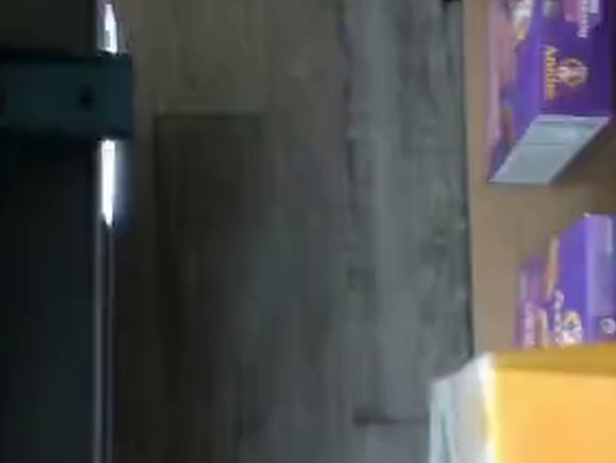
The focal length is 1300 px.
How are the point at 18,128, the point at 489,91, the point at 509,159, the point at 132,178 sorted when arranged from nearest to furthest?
the point at 18,128 < the point at 509,159 < the point at 489,91 < the point at 132,178

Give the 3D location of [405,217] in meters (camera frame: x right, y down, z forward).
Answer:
(0.076, -0.011, 1.015)

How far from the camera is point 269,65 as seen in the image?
1.03m

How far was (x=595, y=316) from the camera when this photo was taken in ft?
2.37

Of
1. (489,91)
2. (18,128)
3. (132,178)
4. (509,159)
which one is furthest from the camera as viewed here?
(132,178)

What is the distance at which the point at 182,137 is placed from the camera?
1.02 m

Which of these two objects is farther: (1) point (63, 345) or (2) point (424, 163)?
(2) point (424, 163)

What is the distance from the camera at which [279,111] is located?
1.03 m

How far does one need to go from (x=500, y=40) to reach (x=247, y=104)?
22.4cm

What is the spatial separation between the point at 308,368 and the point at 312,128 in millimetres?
188

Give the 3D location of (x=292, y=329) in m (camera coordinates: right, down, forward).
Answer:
(-0.012, 0.075, 0.995)

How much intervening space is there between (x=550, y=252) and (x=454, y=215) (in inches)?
7.61

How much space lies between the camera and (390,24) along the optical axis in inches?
41.08

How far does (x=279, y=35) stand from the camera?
3.407 feet

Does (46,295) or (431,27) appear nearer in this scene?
(46,295)

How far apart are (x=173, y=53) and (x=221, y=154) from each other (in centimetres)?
8.9

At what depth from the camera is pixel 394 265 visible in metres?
1.01

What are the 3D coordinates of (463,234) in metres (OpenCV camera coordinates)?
(0.122, 0.002, 1.012)

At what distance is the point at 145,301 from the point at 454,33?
12.77 inches

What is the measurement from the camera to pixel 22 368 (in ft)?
2.12

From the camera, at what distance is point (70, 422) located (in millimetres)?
643

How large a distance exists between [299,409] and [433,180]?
20.8cm

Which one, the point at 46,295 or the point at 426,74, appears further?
the point at 426,74
